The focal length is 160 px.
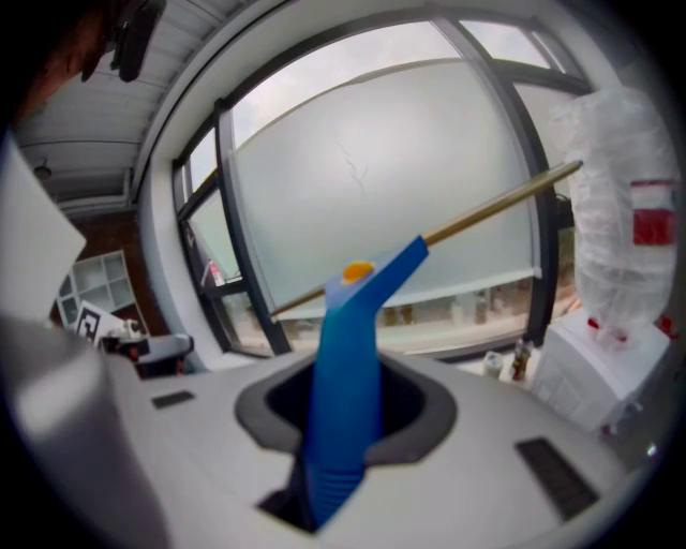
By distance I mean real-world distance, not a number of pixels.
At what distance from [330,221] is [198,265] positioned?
1525 mm

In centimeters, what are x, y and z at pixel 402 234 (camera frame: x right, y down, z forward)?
(26.4, -17.1, 72.0)

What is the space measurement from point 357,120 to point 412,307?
111.0 cm

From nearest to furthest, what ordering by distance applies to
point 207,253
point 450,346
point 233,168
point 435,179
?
point 435,179 < point 450,346 < point 233,168 < point 207,253

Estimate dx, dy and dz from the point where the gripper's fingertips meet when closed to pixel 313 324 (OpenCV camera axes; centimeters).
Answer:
(-22.6, 33.1, 99.9)

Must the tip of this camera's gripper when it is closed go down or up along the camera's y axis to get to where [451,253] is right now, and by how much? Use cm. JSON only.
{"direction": "up", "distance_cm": 13.3}

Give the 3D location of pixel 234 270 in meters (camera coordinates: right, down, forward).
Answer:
(-1.027, 0.000, 1.303)

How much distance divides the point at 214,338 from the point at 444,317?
2.127 m

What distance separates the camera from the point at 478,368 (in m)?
0.618

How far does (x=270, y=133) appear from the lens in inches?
30.48

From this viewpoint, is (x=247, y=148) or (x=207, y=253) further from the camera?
(x=207, y=253)

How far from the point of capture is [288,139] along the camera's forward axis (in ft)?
2.481

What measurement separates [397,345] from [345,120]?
1.335 m

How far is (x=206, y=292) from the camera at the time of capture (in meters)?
1.277

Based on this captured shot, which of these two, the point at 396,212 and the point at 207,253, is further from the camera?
the point at 207,253

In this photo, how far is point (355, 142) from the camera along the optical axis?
0.667 meters

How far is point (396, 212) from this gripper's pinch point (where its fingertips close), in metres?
0.719

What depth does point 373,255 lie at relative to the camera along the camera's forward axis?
2.579 ft

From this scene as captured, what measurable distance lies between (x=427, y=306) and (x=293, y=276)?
877 millimetres

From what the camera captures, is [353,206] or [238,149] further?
[238,149]

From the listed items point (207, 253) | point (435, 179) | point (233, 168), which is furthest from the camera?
point (207, 253)

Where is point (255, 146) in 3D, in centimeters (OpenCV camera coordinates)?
(-60.1, -82.6, 82.7)

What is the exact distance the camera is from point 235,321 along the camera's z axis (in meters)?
1.523

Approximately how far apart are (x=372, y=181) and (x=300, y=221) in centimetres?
43.7

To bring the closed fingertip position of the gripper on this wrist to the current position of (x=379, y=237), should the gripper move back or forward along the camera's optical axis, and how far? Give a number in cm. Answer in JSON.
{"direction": "forward", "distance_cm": 65.0}

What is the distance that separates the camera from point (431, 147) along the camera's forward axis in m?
0.575

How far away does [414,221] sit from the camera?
689 millimetres
